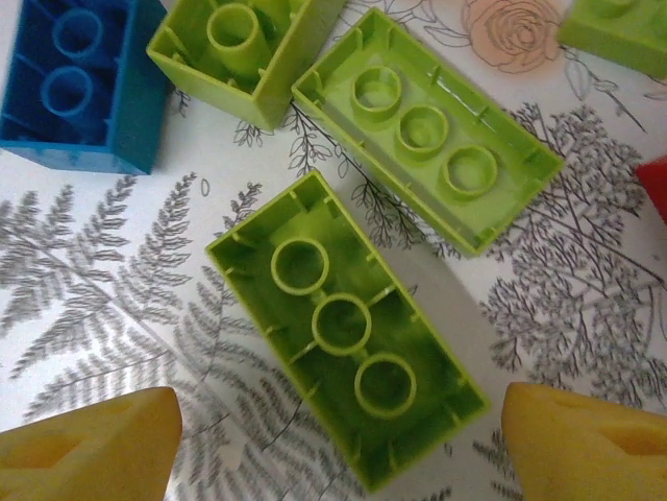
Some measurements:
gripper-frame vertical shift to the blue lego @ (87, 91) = 65 millimetres up
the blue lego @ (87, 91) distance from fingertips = 99 millimetres
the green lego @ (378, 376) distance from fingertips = 13 millimetres
